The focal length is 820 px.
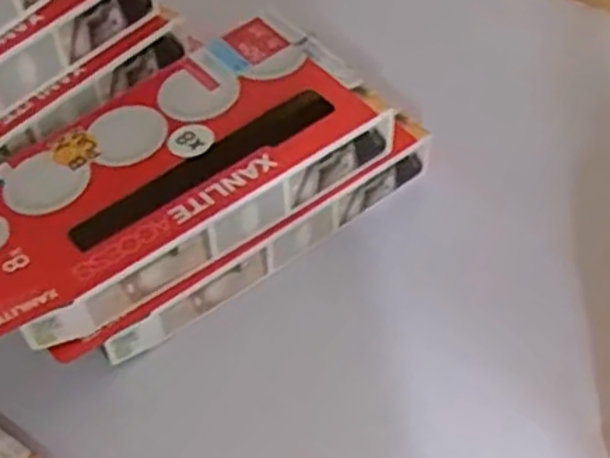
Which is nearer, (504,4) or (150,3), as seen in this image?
(150,3)

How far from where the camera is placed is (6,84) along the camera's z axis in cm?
73.1

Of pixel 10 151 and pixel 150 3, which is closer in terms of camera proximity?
pixel 10 151

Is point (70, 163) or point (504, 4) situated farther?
point (504, 4)

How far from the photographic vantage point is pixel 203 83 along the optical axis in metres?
0.75

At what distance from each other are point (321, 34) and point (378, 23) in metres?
0.08

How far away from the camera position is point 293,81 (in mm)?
741

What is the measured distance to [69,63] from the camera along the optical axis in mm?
773

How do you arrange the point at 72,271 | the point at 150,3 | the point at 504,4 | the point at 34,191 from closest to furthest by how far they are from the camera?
1. the point at 72,271
2. the point at 34,191
3. the point at 150,3
4. the point at 504,4

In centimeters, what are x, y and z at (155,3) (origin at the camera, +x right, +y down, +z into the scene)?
(-15.1, -22.8, 82.6)

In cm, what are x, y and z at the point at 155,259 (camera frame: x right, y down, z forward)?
(-11.6, 2.4, 63.7)

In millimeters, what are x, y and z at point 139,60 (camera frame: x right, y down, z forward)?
(-166, -168, 819)

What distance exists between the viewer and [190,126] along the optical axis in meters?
0.72

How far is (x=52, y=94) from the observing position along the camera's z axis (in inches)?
30.05

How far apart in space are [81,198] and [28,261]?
0.07m

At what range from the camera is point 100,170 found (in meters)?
0.70

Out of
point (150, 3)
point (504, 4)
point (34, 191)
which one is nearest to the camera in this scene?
point (34, 191)

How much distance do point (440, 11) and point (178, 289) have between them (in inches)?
21.48

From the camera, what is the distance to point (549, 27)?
40.13 inches

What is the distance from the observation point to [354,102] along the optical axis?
2.375 ft

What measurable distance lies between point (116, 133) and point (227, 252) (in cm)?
14.9

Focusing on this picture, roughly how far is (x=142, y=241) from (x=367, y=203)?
0.784 ft

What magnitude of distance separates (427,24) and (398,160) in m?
0.31
